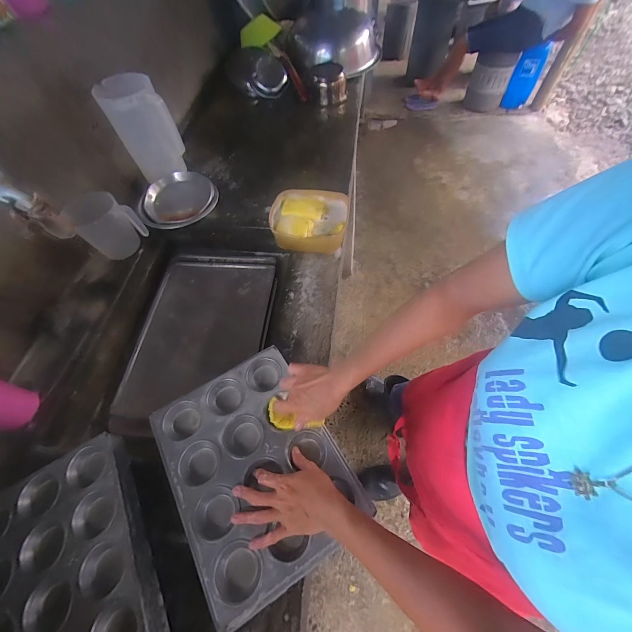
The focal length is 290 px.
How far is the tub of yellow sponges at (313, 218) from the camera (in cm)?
78.0
